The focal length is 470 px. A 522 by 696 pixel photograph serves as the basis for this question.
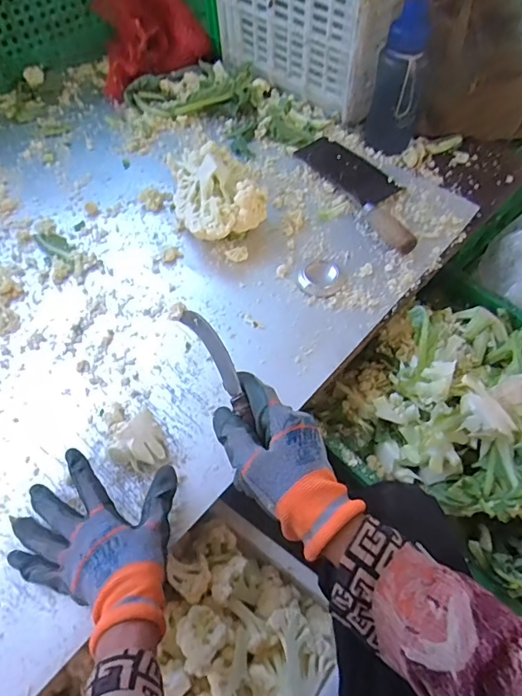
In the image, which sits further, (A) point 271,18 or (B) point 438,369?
(A) point 271,18

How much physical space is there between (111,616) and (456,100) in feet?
2.50

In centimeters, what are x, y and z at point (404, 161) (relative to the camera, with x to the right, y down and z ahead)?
(22.0, -28.5, 72.2)

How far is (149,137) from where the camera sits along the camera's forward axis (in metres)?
0.77

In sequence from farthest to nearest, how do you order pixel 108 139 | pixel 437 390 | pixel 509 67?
pixel 108 139
pixel 509 67
pixel 437 390

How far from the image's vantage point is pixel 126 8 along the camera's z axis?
0.80 meters

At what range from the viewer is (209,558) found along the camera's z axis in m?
0.53

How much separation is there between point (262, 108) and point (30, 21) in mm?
403

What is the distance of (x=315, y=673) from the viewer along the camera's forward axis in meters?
0.46

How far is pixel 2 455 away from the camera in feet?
1.69

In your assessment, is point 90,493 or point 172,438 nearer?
point 90,493

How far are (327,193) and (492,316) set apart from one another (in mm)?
290

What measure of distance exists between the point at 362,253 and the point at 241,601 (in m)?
0.46

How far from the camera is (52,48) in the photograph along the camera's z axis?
82.6 cm

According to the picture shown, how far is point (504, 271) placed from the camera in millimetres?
691

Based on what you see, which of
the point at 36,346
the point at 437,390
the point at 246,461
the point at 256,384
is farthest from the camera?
the point at 36,346

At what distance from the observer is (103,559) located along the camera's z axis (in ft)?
1.34

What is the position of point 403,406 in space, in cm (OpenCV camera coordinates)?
(17.6, 7.3, 58.3)

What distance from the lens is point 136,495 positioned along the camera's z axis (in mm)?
491

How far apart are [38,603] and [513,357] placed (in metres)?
0.58

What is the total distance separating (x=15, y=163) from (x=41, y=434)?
462mm

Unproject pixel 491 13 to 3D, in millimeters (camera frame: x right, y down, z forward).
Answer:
(303, -439, 619)

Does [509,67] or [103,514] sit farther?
[509,67]
